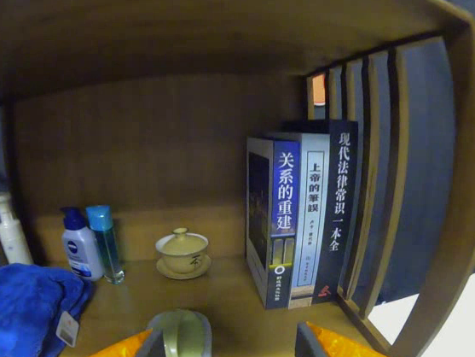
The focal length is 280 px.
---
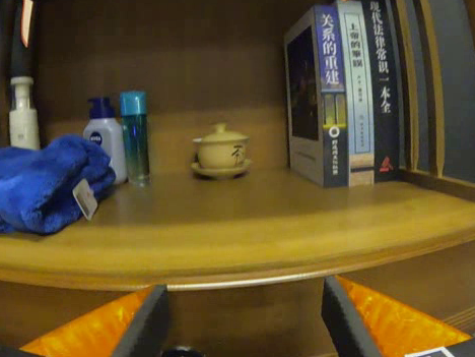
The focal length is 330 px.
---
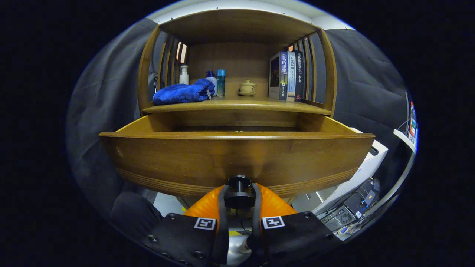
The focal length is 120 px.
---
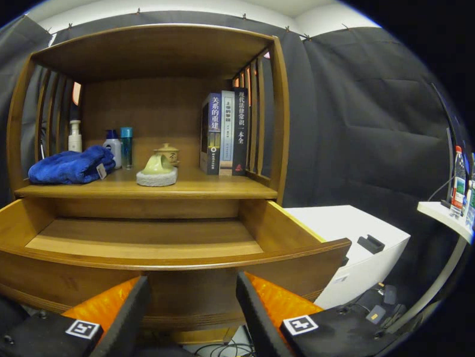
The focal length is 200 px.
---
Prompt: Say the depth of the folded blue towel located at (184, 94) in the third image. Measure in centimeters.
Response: 29.4

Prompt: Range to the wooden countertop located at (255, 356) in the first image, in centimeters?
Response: 24.6

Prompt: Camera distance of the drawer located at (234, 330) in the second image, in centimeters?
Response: 18.5

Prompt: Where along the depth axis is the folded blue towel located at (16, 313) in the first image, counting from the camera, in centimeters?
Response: 20.9

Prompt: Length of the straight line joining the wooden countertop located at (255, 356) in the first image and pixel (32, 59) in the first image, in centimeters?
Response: 46.3

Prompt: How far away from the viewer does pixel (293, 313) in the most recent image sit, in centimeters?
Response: 7.7

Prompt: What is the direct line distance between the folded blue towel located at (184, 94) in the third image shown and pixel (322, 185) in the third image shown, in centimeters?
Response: 41.6

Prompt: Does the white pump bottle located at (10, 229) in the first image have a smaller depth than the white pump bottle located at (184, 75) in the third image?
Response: Yes.

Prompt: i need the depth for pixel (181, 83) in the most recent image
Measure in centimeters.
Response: 61.3

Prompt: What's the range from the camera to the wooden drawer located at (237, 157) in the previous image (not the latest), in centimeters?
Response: 14.5

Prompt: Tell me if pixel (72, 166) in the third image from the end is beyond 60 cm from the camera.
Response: No.

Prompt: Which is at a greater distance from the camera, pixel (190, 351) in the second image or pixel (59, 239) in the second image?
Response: pixel (59, 239) in the second image

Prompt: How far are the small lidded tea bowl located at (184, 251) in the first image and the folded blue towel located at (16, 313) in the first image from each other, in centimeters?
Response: 26.7

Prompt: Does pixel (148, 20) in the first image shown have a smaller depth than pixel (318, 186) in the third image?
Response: No.

